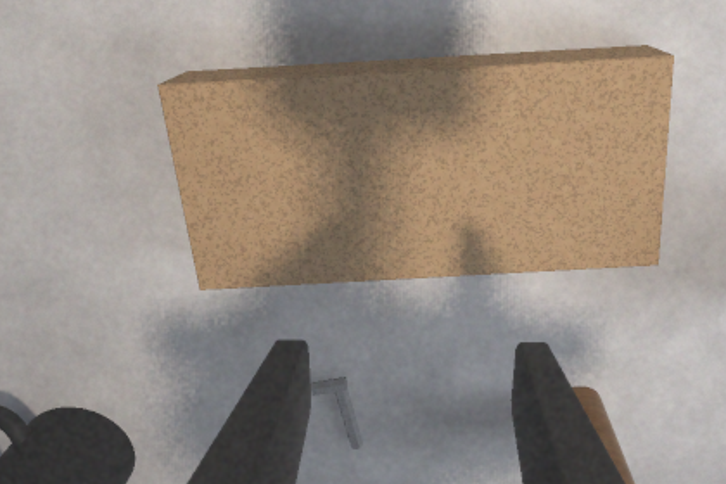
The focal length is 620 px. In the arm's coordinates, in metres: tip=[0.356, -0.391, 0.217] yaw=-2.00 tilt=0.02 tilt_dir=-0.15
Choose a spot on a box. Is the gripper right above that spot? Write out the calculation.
Box: pixel (422, 166)
Where the gripper would land: (419, 146)
Offset right in the image ≈ 0.002 m
Offset up in the image ≈ -0.010 m
Image right, in the arm's axes = (cos(yaw), sin(yaw)) = (cos(-2.00), sin(-2.00)) = (-0.416, -0.909)
Image up, in the arm's axes = (-sin(yaw), cos(yaw)) = (0.909, -0.416)
Move = offset right × image right + offset up × image up = 0.002 × (-0.416, -0.909) + (-0.010) × (0.909, -0.416) = (-0.010, 0.002) m
Target = tip + move = (0.356, -0.391) + (-0.010, 0.002) = (0.346, -0.389) m
Distance to move = √((-0.010)² + 0.002²) = 0.010 m
Lined up (within 0.02 m)? 0.010 < 0.02, so yes
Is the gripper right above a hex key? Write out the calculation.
Hex key: pixel (344, 407)
Where the gripper would land: (419, 146)
Offset right in the image ≈ -0.039 m
Offset up in the image ≈ -0.164 m
Image right, in the arm's axes = (cos(yaw), sin(yaw)) = (cos(-2.00), sin(-2.00)) = (-0.416, -0.909)
Image up, in the arm's axes = (-sin(yaw), cos(yaw)) = (0.909, -0.416)
Move = offset right × image right + offset up × image up = -0.039 × (-0.416, -0.909) + (-0.164) × (0.909, -0.416) = (-0.133, 0.104) m
Target = tip + move = (0.356, -0.391) + (-0.133, 0.104) = (0.223, -0.287) m
Distance to move = √((-0.133)² + 0.104²) = 0.169 m
Lined up (within 0.02 m)? 0.169 ≥ 0.02, so no
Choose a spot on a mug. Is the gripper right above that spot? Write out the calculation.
Mug: pixel (37, 453)
Where the gripper would land: (419, 146)
Offset right in the image ≈ -0.197 m
Offset up in the image ≈ -0.173 m
Image right, in the arm's axes = (cos(yaw), sin(yaw)) = (cos(-2.00), sin(-2.00)) = (-0.416, -0.909)
Image up, in the arm's axes = (-sin(yaw), cos(yaw)) = (0.909, -0.416)
Move = offset right × image right + offset up × image up = -0.197 × (-0.416, -0.909) + (-0.173) × (0.909, -0.416) = (-0.075, 0.251) m
Target = tip + move = (0.356, -0.391) + (-0.075, 0.251) = (0.281, -0.140) m
Distance to move = √((-0.075)² + 0.251²) = 0.262 m
Lined up (within 0.02 m)? 0.262 ≥ 0.02, so no
